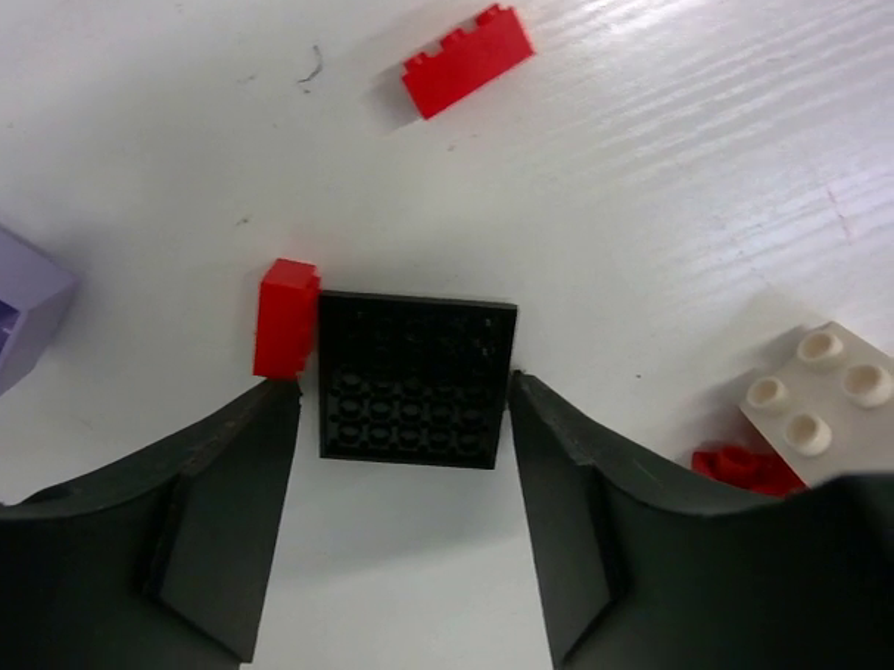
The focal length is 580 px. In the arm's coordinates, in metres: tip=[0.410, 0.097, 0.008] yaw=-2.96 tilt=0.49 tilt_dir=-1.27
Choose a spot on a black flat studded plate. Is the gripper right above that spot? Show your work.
Black flat studded plate: at (416, 380)
Spot straight below the gripper: (402, 389)
Offset right in the image ≈ 0.005 m
Offset up in the image ≈ 0.003 m
Image right, in the arm's axes = (cos(yaw), sin(yaw)) = (cos(-2.96), sin(-2.96)) = (-0.984, -0.181)
Image up, in the arm's axes = (-sin(yaw), cos(yaw)) = (0.181, -0.984)
Move = offset right × image right + offset up × image up = 0.005 × (-0.984, -0.181) + 0.003 × (0.181, -0.984) = (-0.004, -0.004) m
Target = tip + move = (0.410, 0.097) + (-0.004, -0.004) = (0.406, 0.093) m
Length of the move = √((-0.004)² + (-0.004)²) = 0.006 m
Lined up (within 0.02 m)? 0.006 < 0.02, so yes
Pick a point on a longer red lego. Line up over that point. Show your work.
Longer red lego: at (466, 61)
Spot straight below the gripper: (402, 389)
Offset right in the image ≈ 0.015 m
Offset up in the image ≈ 0.077 m
Image right, in the arm's axes = (cos(yaw), sin(yaw)) = (cos(-2.96), sin(-2.96)) = (-0.984, -0.181)
Image up, in the arm's axes = (-sin(yaw), cos(yaw)) = (0.181, -0.984)
Move = offset right × image right + offset up × image up = 0.015 × (-0.984, -0.181) + 0.077 × (0.181, -0.984) = (-0.001, -0.078) m
Target = tip + move = (0.410, 0.097) + (-0.001, -0.078) = (0.409, 0.019) m
Length of the move = √((-0.001)² + (-0.078)²) = 0.078 m
Already lined up (within 0.02 m)? 0.078 ≥ 0.02, so no
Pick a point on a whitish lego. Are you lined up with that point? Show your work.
Whitish lego: at (821, 405)
Spot straight below the gripper: (402, 389)
Offset right in the image ≈ 0.098 m
Offset up in the image ≈ 0.004 m
Image right, in the arm's axes = (cos(yaw), sin(yaw)) = (cos(-2.96), sin(-2.96)) = (-0.984, -0.181)
Image up, in the arm's axes = (-sin(yaw), cos(yaw)) = (0.181, -0.984)
Move = offset right × image right + offset up × image up = 0.098 × (-0.984, -0.181) + 0.004 × (0.181, -0.984) = (-0.096, -0.022) m
Target = tip + move = (0.410, 0.097) + (-0.096, -0.022) = (0.314, 0.075) m
Length of the move = √((-0.096)² + (-0.022)²) = 0.098 m
Lined up (within 0.02 m)? 0.098 ≥ 0.02, so no
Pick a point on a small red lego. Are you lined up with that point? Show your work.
Small red lego: at (287, 317)
Spot straight below the gripper: (402, 389)
Offset right in the image ≈ -0.023 m
Offset up in the image ≈ 0.025 m
Image right, in the arm's axes = (cos(yaw), sin(yaw)) = (cos(-2.96), sin(-2.96)) = (-0.984, -0.181)
Image up, in the arm's axes = (-sin(yaw), cos(yaw)) = (0.181, -0.984)
Move = offset right × image right + offset up × image up = -0.023 × (-0.984, -0.181) + 0.025 × (0.181, -0.984) = (0.027, -0.020) m
Target = tip + move = (0.410, 0.097) + (0.027, -0.020) = (0.437, 0.077) m
Length of the move = √(0.027² + (-0.020)²) = 0.034 m
Lined up (within 0.02 m)? 0.034 ≥ 0.02, so no
